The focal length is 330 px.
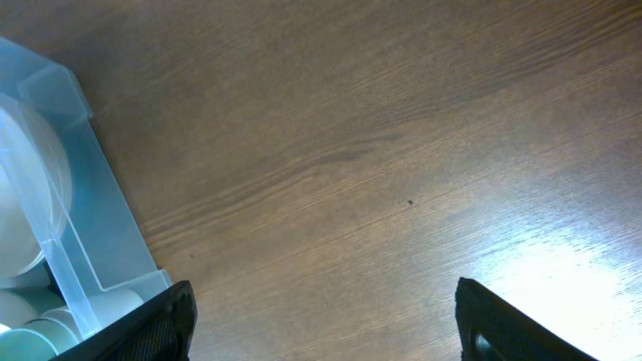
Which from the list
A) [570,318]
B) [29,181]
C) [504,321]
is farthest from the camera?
[570,318]

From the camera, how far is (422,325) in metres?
0.35

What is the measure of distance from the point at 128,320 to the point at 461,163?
0.34 m

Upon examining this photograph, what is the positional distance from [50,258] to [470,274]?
1.281 ft

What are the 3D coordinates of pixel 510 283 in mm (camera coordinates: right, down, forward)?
(203, 110, 342)

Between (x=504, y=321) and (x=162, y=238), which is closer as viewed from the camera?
(x=504, y=321)

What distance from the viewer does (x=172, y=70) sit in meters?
0.38

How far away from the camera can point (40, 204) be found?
10.52 inches

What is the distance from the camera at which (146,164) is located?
0.39m

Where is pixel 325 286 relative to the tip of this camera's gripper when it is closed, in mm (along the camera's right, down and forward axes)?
(9, 85, 271)

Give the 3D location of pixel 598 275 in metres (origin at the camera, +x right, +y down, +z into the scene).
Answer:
(0.288, 0.099, 0.332)

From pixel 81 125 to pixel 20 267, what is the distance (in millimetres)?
166

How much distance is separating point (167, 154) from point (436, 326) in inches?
14.26

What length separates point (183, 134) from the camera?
0.38 m

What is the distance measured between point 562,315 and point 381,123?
0.905 ft

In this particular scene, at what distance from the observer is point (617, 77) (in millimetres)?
324

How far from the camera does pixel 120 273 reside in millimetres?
328

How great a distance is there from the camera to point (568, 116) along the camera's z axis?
33.0 centimetres

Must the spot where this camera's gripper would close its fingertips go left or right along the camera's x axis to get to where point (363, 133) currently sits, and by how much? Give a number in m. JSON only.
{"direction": "right", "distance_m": 0.050}

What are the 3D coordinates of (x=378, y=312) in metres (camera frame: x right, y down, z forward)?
(0.067, 0.147, 0.359)

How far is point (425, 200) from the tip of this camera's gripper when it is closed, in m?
0.28

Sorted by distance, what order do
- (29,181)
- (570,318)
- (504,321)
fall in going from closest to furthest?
1. (504,321)
2. (29,181)
3. (570,318)

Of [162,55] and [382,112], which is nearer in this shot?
[382,112]

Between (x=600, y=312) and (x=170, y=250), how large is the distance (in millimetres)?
473

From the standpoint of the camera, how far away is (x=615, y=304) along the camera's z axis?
13.02 inches

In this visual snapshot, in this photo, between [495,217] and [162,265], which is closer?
[495,217]

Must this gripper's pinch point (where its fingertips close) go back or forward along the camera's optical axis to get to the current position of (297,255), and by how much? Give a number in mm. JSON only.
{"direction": "forward", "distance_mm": 273}
